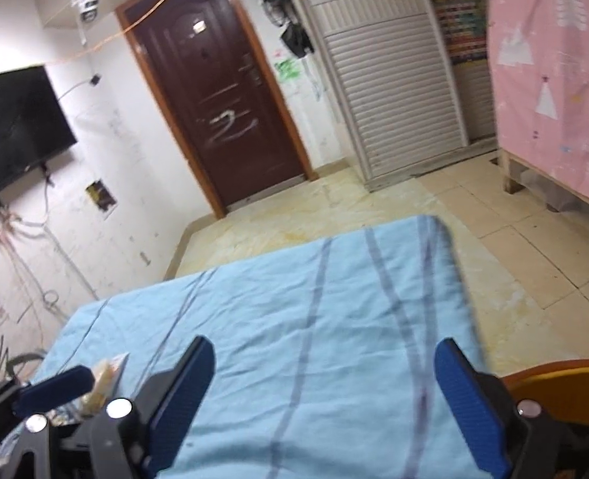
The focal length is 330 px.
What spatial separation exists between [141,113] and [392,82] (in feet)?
6.148

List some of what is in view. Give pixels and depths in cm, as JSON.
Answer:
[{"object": "beige wrapper", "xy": [105, 377], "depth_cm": 26.1}]

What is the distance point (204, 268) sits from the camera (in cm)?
212.8

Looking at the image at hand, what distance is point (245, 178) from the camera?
264.3 centimetres

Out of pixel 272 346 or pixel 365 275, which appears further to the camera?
pixel 365 275

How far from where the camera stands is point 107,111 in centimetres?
199.5

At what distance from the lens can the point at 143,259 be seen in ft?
6.351

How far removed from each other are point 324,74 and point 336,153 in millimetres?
877

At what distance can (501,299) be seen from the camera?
999 millimetres

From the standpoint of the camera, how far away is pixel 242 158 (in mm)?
2559

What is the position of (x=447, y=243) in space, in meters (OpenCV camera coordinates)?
(0.134, 0.002, 0.264)

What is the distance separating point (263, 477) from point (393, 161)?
203.5 centimetres

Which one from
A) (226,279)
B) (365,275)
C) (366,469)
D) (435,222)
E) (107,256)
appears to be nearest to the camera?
(366,469)

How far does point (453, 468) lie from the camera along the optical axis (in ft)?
0.386

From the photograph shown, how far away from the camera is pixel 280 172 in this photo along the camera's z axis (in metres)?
2.630

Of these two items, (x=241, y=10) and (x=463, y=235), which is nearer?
(x=463, y=235)

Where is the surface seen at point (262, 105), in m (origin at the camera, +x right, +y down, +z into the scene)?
(-0.260, -1.036, 2.358)

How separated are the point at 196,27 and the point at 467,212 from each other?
2286 millimetres
